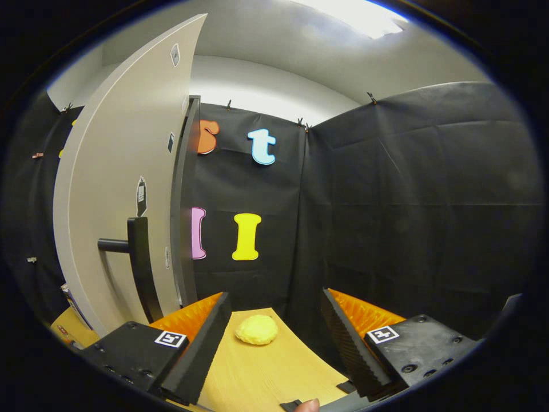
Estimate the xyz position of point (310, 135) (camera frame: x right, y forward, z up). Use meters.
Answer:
(0.247, 1.156, 0.541)

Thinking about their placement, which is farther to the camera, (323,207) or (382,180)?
(323,207)

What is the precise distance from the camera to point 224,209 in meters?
0.959

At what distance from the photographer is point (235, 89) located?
1018mm

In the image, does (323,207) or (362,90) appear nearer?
(323,207)

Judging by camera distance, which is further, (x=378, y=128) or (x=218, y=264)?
(x=218, y=264)

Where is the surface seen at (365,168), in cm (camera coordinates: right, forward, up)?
(41.4, 75.6, 19.6)

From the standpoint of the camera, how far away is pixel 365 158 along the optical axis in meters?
0.757

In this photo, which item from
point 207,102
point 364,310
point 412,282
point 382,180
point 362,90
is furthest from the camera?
point 362,90

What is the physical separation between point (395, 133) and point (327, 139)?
45.0cm

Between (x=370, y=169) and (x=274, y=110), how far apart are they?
822 millimetres

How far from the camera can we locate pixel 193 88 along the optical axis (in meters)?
0.898

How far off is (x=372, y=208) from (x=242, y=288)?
2.820ft

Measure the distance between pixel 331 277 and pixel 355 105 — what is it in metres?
1.879

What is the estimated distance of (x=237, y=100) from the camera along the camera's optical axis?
1.016 m

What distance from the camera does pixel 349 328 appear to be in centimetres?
7.4

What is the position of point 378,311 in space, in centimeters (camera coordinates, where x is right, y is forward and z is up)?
(6.5, 8.3, -7.3)

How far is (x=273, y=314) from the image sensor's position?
743 millimetres

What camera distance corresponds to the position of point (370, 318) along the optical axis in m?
0.079

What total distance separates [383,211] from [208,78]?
55.86 inches

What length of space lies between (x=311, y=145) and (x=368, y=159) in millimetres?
489

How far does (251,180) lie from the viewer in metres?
1.023

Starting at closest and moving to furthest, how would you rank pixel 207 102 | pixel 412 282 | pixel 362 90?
pixel 412 282 → pixel 207 102 → pixel 362 90
